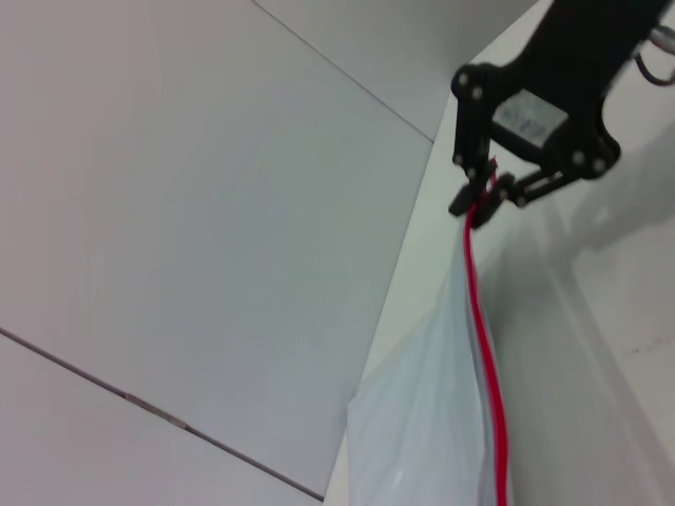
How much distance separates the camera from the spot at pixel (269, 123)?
I'd estimate 660 millimetres.

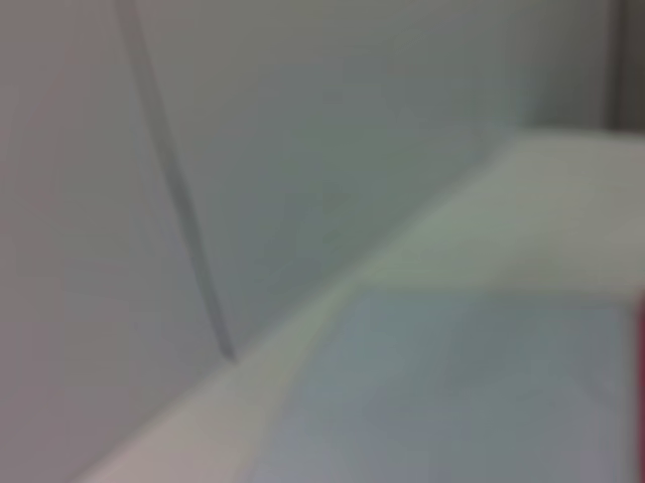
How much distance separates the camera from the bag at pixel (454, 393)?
I'd estimate 433 millimetres.

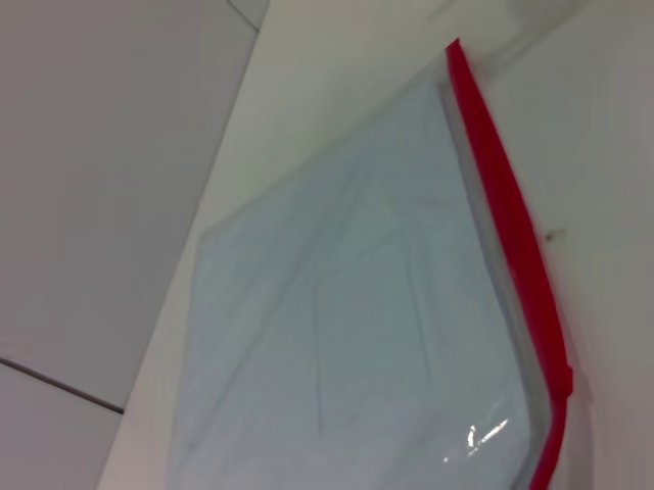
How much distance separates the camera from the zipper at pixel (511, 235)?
I'd estimate 268 millimetres.

